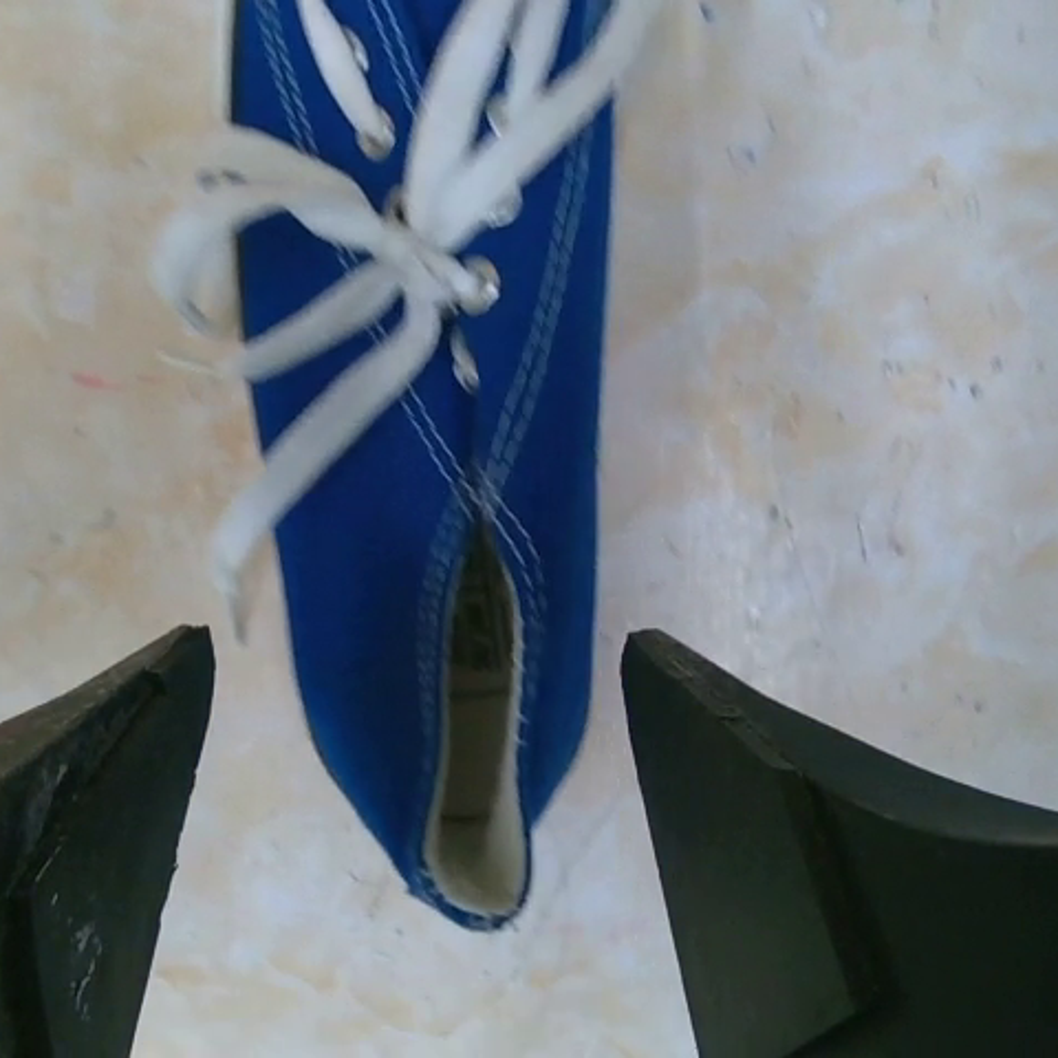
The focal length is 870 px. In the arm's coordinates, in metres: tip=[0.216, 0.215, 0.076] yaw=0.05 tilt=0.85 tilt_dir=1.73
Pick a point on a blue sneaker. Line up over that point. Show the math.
Blue sneaker: at (406, 177)
Spot straight below the gripper: (436, 633)
Offset right in the picture ≈ -0.006 m
Offset up in the picture ≈ 0.087 m
Picture right, in the arm's axes = (cos(yaw), sin(yaw)) = (cos(0.05), sin(0.05)) = (0.999, 0.050)
Picture up, in the arm's axes = (-sin(yaw), cos(yaw)) = (-0.050, 0.999)
Move = offset right × picture right + offset up × picture up = -0.006 × (0.999, 0.050) + 0.087 × (-0.050, 0.999) = (-0.010, 0.087) m
Target = tip + move = (0.216, 0.215) + (-0.010, 0.087) = (0.206, 0.302) m
Length of the move = √((-0.010)² + 0.087²) = 0.088 m
Lined up already (within 0.02 m)? 0.088 ≥ 0.02, so no
